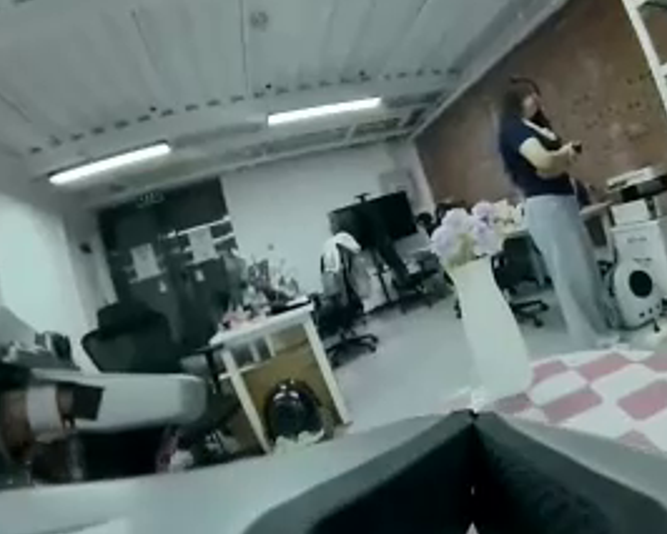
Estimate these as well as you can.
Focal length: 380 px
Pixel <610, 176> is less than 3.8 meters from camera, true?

Yes.

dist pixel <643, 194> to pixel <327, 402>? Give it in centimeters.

242.4 centimeters.

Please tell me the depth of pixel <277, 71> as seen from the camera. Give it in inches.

140.3 inches.

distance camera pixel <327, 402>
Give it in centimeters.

229.4 centimeters.

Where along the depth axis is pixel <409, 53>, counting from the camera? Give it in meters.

3.603 meters.

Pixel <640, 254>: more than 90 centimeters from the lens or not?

Yes.

